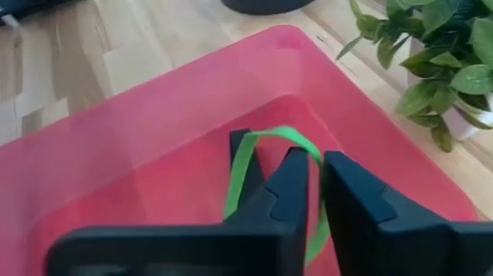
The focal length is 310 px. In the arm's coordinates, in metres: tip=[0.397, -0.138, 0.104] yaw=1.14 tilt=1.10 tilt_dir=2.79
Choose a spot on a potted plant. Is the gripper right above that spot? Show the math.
Potted plant: at (482, 29)
Where the gripper would land: (334, 255)
Gap right in the picture ~ 0.077 m
Gap up in the picture ~ 0.057 m
Picture right, in the arm's axes = (cos(yaw), sin(yaw)) = (cos(1.14), sin(1.14)) = (0.418, 0.909)
Picture up, in the arm's axes = (-sin(yaw), cos(yaw)) = (-0.909, 0.418)
Move = gap right * picture right + gap up * picture up = 0.077 * (0.418, 0.909) + 0.057 * (-0.909, 0.418) = (-0.020, 0.094) m
Target = tip + move = (0.397, -0.138) + (-0.020, 0.094) = (0.377, -0.044) m
Length of the move = sqrt((-0.020)**2 + 0.094**2) = 0.096 m
Lined up (within 0.02 m)? 0.096 >= 0.02, so no
